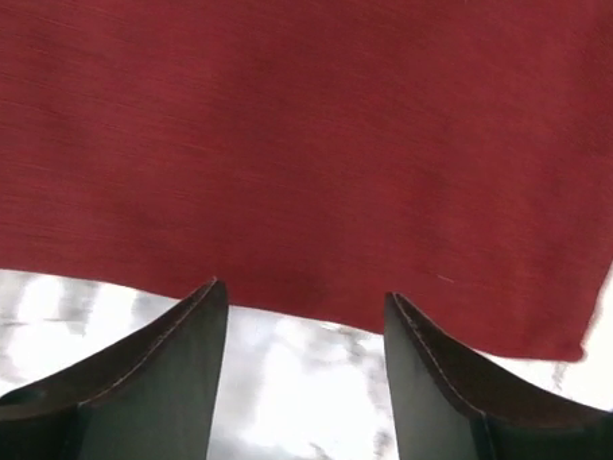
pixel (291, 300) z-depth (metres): 0.201
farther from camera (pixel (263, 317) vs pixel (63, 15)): pixel (263, 317)
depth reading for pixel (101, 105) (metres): 0.177
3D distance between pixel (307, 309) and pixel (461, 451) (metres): 0.144
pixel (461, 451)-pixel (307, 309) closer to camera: pixel (461, 451)
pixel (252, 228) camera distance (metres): 0.193
